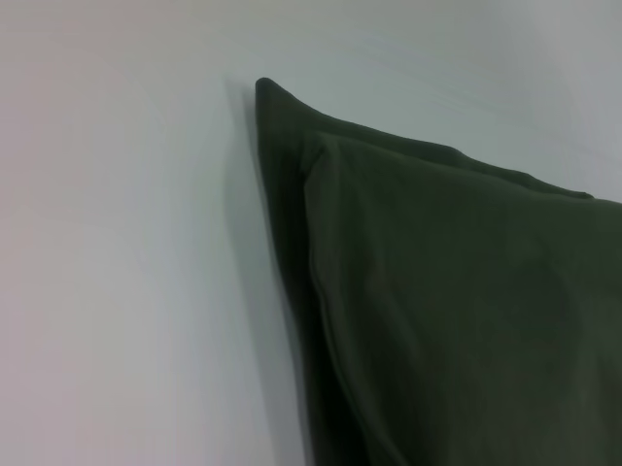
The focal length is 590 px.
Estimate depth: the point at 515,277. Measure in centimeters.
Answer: 31.9 centimeters
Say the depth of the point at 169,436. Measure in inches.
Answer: 7.2 inches
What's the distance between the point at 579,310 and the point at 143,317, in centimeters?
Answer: 24.5 centimeters
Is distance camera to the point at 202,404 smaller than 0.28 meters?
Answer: yes
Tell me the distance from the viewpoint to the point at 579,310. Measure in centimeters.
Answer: 33.1 centimeters
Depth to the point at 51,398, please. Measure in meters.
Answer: 0.170 meters
